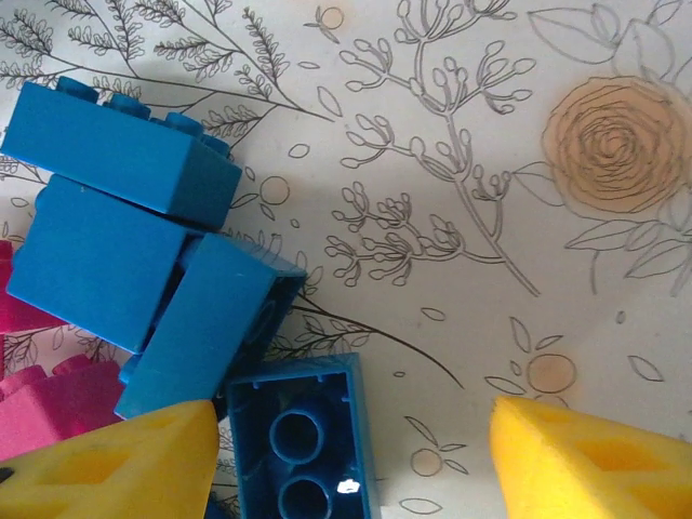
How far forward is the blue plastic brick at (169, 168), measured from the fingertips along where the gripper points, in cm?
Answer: The approach-axis offset between the TCP and the blue plastic brick at (169, 168) is 2.8 cm.
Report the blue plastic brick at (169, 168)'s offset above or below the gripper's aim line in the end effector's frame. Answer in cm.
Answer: The up/down move of the end effector in its own frame that lines it up with the blue plastic brick at (169, 168) is 5.0 cm up.
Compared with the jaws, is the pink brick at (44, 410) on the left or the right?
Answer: The pink brick at (44, 410) is positioned to the gripper's left.
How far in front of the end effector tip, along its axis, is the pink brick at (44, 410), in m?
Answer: The fingertips would draw even with the pink brick at (44, 410) after a forward move of 0.007 m.
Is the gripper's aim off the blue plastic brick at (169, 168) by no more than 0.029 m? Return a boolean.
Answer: False
